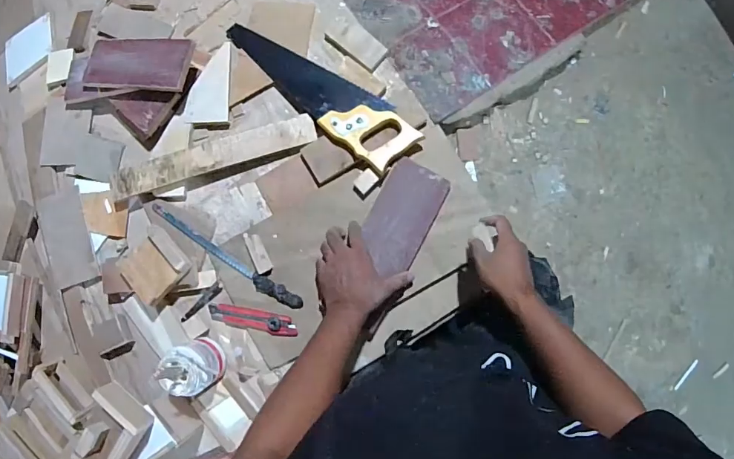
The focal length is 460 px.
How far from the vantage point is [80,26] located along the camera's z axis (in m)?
0.787

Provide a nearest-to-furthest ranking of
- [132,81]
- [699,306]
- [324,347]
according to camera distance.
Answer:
[324,347]
[132,81]
[699,306]

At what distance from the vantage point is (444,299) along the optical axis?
753mm

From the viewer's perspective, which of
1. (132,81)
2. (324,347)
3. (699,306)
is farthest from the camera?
(699,306)

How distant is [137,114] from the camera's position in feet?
2.411

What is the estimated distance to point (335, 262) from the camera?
2.193 feet

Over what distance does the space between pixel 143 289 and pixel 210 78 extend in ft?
1.281

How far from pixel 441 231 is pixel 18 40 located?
105.2cm

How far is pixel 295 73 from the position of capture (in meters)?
0.772

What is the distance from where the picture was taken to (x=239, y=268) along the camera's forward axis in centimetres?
74.3

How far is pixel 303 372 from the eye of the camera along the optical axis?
506mm

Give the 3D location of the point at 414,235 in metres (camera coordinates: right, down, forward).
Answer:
(0.075, 0.009, 0.717)

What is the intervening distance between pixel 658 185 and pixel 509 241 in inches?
50.00

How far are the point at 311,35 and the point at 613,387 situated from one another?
29.42 inches

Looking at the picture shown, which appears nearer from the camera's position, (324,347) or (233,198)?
(324,347)

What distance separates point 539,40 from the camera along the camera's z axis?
1.392 meters

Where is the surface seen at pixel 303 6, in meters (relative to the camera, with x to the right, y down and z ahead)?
(-0.122, -0.423, 0.791)

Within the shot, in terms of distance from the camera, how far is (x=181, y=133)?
76.1 centimetres

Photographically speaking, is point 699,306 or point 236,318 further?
point 699,306

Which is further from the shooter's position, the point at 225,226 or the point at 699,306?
the point at 699,306

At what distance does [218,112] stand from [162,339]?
16.35 inches

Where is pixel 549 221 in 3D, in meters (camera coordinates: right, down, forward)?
(0.621, -0.021, 1.472)

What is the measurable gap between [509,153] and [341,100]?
894 mm
